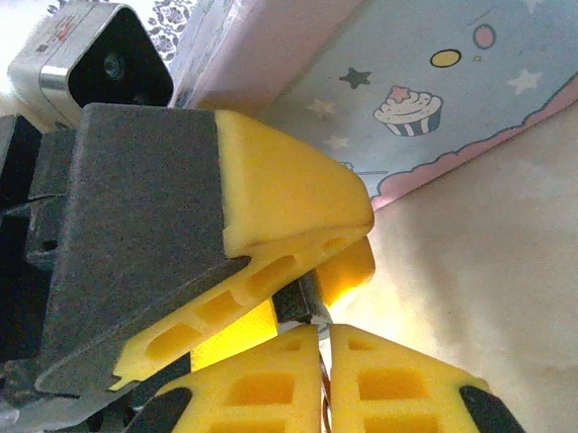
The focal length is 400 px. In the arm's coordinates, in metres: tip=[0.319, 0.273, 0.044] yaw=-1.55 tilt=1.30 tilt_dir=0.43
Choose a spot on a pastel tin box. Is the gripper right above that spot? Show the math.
Pastel tin box: at (455, 59)
Going straight down, the gripper lands at: (325, 344)
Offset right in the picture ≈ 0.053 m
Offset up in the picture ≈ 0.048 m
Picture right, in the arm's axes = (cos(yaw), sin(yaw)) = (cos(-1.55), sin(-1.55)) = (0.021, -1.000)
Picture up, in the arm's axes = (-sin(yaw), cos(yaw)) = (1.000, 0.021)
Move = offset right · picture right + offset up · picture up = 0.053 · (0.021, -1.000) + 0.048 · (1.000, 0.021) = (0.049, -0.052) m
New position = tip + move = (0.319, 0.273) + (0.049, -0.052) = (0.368, 0.221) m
Distance to move = √(0.049² + (-0.052)²) = 0.071 m
Lined up (within 0.02 m)? 0.071 ≥ 0.02, so no
